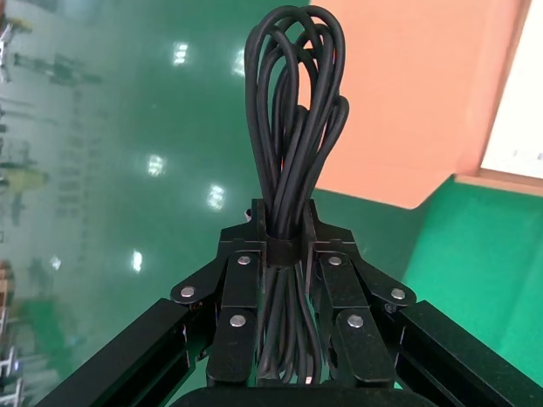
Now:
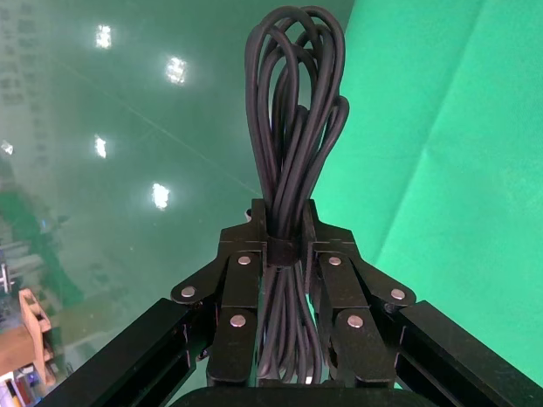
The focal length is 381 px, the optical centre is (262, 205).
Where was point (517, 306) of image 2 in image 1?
out of view
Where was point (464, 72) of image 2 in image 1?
[518, 317]
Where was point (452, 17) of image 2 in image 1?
[502, 271]
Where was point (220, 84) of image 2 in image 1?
hidden
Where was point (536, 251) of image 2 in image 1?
out of view
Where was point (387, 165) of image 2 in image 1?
hidden
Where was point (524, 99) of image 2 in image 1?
out of view
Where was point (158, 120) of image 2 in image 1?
hidden
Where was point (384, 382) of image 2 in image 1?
on the gripper
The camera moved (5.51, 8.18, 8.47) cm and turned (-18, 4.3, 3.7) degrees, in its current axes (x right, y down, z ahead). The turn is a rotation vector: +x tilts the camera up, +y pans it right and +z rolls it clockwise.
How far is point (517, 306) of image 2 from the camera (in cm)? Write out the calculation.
Match in image 1: out of view, so can't triangulate
Depth by eye ≈ 33.0 cm
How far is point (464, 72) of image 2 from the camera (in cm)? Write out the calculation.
Match in image 1: (518, 317)
Lens distortion: small
Without the rotation = (518, 317) rotated by (18, -4.3, -3.7) degrees = (473, 178)
Parallax in y = 178 - 72 = 106 px
Pixels from centre = 178 - 205 = -27 px
Depth = (focal length × move down - pixels from centre × move ahead) / parallax = (381 × 8.18 - (-27) × 8.47) / 106 = (3116.58 - (-228.69)) / 106 = 3345.27 / 106 = 31.6 cm
